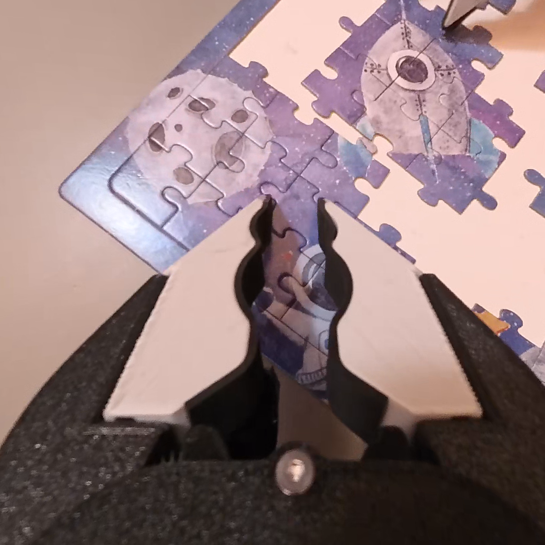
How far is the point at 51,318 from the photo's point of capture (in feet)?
0.496

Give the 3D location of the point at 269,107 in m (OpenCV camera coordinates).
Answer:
(-0.001, -0.076, 0.159)

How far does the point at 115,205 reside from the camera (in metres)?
0.156

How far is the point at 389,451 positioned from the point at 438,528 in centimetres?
1.2

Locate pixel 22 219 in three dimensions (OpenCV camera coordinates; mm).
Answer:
(-102, -23, 156)

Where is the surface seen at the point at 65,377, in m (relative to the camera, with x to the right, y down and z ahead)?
(-0.038, 0.019, 0.074)

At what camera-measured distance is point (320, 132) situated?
0.518 ft

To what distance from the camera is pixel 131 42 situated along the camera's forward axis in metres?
0.164

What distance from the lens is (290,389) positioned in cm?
14.6

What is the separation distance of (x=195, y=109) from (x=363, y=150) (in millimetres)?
78

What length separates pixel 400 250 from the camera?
152 millimetres

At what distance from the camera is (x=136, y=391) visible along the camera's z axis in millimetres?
71

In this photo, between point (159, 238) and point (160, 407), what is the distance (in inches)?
3.84

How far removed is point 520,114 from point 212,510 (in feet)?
0.643

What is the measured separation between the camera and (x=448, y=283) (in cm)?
15.0

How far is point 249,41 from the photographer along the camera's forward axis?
163mm
